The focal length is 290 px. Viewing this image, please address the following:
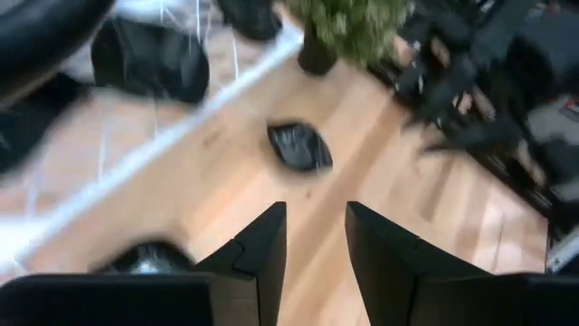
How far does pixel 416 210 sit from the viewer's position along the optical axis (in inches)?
19.33

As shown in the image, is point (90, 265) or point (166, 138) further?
point (166, 138)

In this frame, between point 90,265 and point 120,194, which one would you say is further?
point 120,194

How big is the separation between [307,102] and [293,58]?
10.5 cm

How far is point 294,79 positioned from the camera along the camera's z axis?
533 millimetres

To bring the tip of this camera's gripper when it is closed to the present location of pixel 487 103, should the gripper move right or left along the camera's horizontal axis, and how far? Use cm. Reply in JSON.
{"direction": "right", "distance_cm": 17.2}

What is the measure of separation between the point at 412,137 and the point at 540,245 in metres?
0.321

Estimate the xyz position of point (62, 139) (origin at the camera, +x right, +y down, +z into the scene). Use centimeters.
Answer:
(-27.9, -3.3, 35.4)

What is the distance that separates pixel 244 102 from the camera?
470mm

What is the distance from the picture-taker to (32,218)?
12.16 inches

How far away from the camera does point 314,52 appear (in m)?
0.509

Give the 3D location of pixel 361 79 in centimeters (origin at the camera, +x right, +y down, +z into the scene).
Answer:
(14.4, -17.9, 60.2)

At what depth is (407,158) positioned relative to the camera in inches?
21.29

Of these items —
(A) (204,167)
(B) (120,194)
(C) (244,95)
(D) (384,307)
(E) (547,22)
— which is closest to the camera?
(D) (384,307)

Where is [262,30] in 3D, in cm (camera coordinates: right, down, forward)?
(-3.0, -14.4, 30.9)

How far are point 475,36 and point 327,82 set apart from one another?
30.5 centimetres

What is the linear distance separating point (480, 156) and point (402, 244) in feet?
2.100

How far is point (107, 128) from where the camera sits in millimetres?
377

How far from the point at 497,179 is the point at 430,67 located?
1.398 feet

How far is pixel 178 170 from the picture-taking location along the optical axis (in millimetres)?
383

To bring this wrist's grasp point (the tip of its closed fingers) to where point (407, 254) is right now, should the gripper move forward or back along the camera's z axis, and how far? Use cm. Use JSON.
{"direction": "back", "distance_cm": 4.3}

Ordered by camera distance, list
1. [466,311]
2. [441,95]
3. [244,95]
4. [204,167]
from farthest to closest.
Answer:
[244,95] → [204,167] → [441,95] → [466,311]

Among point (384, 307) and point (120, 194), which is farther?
point (120, 194)

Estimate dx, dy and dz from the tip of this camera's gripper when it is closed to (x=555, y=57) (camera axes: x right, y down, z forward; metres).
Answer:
(0.191, -0.102, 0.112)

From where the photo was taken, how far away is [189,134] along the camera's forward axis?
1.354ft

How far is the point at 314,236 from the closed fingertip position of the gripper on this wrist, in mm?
306

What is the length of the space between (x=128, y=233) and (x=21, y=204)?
113mm
